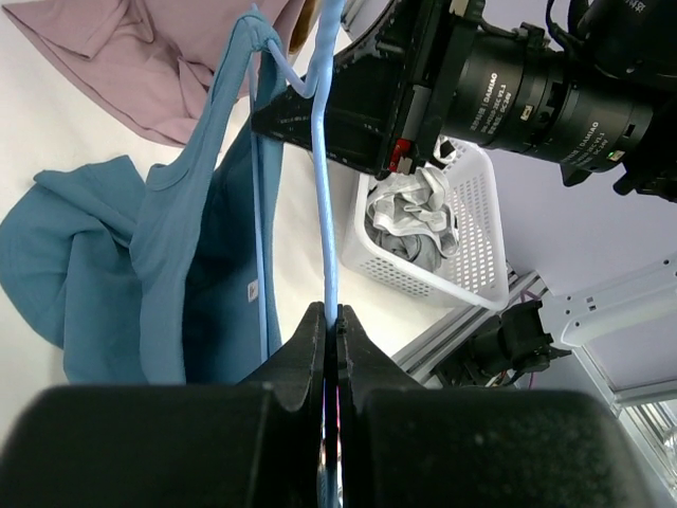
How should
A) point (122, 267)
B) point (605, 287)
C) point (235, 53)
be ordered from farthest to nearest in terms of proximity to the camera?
point (605, 287) > point (122, 267) > point (235, 53)

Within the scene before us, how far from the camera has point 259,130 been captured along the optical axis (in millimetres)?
241

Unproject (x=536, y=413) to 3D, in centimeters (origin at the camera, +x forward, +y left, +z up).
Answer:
(3.3, -1.6, -1.2)

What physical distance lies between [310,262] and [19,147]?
0.356 meters

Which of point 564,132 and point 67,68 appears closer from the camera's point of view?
point 564,132

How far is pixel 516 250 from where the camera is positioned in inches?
34.95

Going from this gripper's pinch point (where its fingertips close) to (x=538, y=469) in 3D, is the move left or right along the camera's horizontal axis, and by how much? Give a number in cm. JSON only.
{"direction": "right", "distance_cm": 1.7}

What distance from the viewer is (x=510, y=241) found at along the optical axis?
35.08 inches

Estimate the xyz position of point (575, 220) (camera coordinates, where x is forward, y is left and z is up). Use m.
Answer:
(0.787, -0.454, 0.071)

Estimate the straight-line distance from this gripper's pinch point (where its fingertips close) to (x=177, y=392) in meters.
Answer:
0.116

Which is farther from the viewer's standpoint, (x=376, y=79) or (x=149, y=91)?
(x=149, y=91)

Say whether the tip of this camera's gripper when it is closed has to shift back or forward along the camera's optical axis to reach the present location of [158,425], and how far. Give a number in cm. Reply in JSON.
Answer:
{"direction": "back", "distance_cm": 11.7}

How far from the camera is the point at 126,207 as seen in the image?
46.8 centimetres

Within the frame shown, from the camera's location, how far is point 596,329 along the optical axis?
482 mm

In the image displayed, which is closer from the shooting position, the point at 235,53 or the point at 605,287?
the point at 235,53

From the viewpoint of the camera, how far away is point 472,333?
0.659m

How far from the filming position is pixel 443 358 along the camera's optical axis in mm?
616

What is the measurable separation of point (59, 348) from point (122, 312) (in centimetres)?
6.1

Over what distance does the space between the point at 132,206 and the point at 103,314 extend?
13.5cm

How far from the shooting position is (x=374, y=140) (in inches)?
9.04

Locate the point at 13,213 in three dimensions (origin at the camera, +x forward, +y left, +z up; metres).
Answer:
(0.408, 0.327, 0.045)

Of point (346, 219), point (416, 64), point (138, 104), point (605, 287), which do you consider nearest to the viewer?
point (416, 64)

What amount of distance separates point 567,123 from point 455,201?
577 millimetres

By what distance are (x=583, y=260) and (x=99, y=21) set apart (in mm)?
900

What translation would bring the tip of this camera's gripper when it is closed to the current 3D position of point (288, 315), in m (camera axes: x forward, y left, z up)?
(0.369, 0.063, -0.054)

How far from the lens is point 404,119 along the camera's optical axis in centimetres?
21.5

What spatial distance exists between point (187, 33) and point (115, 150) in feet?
0.574
